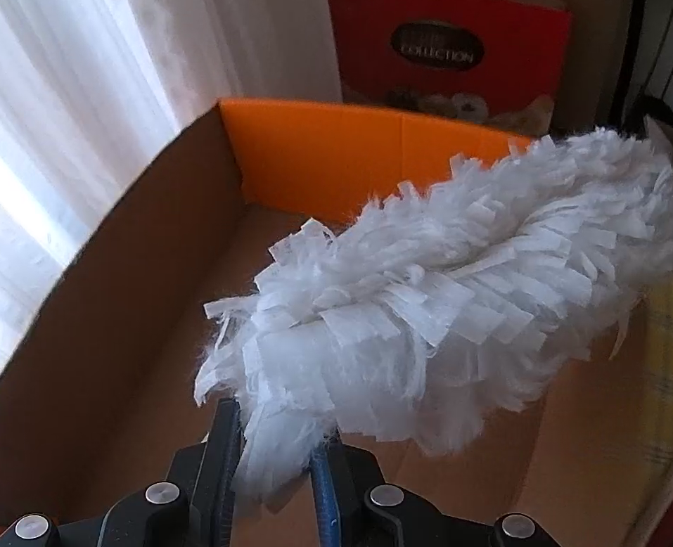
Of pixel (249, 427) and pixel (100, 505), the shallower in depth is pixel (249, 427).
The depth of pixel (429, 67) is 499 millimetres.
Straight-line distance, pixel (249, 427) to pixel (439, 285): 64 millimetres.
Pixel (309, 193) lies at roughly 277 millimetres from the camera.
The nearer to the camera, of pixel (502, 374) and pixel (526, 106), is pixel (502, 374).
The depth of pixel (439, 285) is 118 millimetres.
